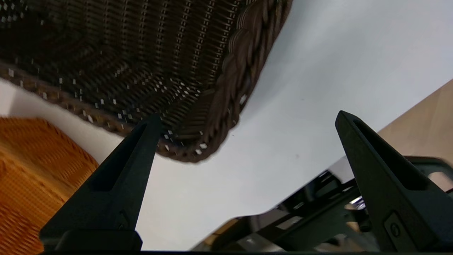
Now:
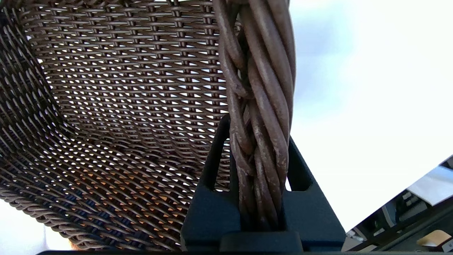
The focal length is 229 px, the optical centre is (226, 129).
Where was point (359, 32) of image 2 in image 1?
out of view
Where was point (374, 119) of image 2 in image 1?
[321, 83]
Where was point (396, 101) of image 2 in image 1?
[344, 66]
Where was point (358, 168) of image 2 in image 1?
[299, 135]
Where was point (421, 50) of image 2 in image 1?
[374, 13]
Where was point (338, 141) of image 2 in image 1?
[284, 104]
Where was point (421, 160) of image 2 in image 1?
hidden
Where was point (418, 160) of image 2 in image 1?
hidden
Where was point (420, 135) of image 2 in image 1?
[359, 103]
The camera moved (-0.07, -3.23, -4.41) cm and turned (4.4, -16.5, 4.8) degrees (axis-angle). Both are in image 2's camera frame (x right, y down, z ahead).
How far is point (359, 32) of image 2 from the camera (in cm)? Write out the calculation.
Same point in image 1: out of view, so can't triangulate
Depth ≈ 23.7 cm
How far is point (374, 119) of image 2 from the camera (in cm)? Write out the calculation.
Same point in image 1: (321, 83)
Lens distortion: small
Corrected for the turn = (321, 83) rotated by (-4.4, 16.5, -4.8) degrees = (405, 82)
Disparity in y = 82 − 119 = -37 px
Pixels from centre = 82 − 129 = -47 px
Depth = (focal length × move down − pixels from centre × move ahead) / disparity = (229 × (-3.23) − (-47) × (-4.41)) / (-37) = (-739.67 − 207.27) / (-37) = -946.94 / (-37) = 25.6 cm
